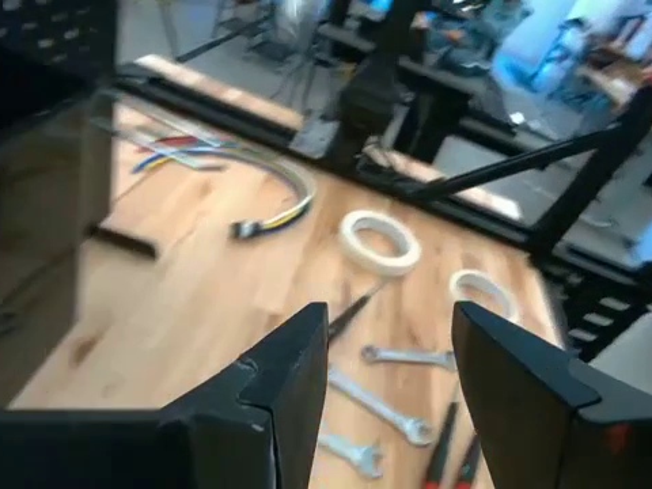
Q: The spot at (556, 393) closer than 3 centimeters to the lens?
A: no
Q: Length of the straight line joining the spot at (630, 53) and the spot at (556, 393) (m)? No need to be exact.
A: about 4.81 meters
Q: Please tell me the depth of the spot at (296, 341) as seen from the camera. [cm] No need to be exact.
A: about 8 centimeters
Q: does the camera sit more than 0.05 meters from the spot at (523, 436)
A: yes
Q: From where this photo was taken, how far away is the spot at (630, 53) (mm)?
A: about 3690 millimeters
